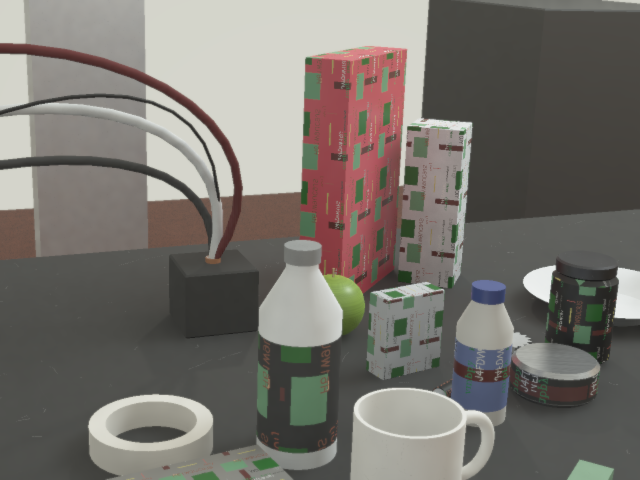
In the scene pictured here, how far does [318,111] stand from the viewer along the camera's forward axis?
3.606 ft

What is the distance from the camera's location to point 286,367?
77.3 cm

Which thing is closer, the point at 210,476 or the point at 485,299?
the point at 210,476

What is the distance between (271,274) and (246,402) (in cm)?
38.2

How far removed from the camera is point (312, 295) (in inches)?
30.26

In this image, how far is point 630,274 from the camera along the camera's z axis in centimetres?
126.4

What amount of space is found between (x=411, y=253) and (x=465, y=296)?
89 mm

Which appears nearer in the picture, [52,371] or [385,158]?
[52,371]

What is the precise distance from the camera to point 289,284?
2.530 ft

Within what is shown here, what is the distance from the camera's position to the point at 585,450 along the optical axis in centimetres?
84.6

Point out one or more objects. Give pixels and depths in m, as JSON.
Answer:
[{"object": "can", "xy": [554, 375], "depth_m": 0.915}]

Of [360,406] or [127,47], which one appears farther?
[127,47]

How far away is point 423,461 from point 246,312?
0.422 metres

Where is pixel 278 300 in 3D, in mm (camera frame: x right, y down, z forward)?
(-33, 48, 772)

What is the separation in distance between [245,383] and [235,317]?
0.130 m

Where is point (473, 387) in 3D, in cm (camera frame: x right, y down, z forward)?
(13.7, 13.2, 87.2)

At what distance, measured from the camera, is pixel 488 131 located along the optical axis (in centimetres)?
256.5

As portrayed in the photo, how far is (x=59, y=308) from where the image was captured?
1132 millimetres
